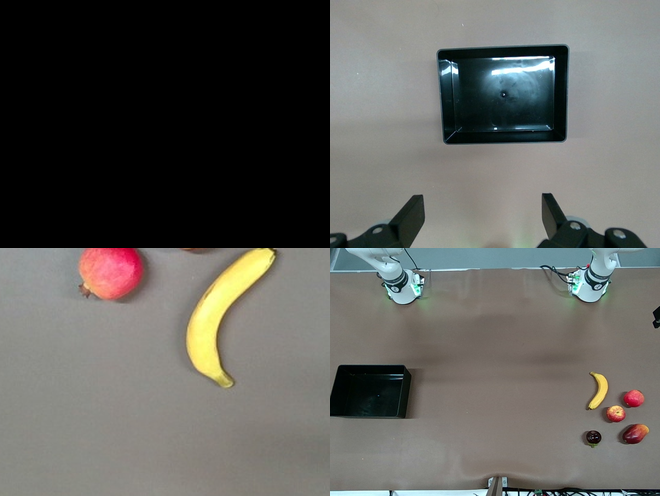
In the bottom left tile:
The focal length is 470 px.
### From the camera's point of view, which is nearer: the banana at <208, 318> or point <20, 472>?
the banana at <208, 318>

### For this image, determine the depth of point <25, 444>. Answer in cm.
69.5 cm

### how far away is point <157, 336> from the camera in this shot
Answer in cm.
64.8 cm

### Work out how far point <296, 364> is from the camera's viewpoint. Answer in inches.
24.7 in

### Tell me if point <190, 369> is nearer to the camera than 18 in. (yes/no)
no

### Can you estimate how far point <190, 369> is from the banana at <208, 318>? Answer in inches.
3.4 in

